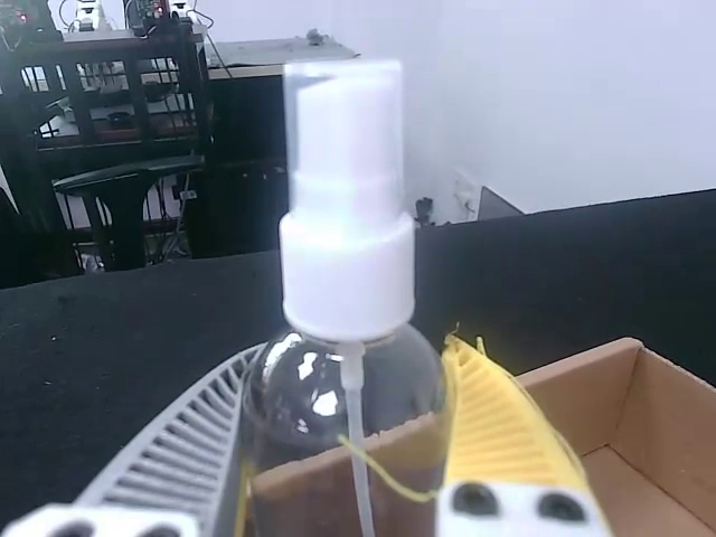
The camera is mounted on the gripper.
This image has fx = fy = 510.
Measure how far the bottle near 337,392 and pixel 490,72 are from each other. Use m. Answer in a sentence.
The segment joining the bottle near 337,392 and pixel 490,72 has a length of 1.376 meters.
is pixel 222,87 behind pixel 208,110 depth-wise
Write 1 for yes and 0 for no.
1
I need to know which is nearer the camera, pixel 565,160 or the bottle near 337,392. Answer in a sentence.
Weighing pixel 565,160 against the bottle near 337,392 for camera distance, the nearer is the bottle near 337,392.
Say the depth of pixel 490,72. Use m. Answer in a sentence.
The depth at pixel 490,72 is 1.314 meters.
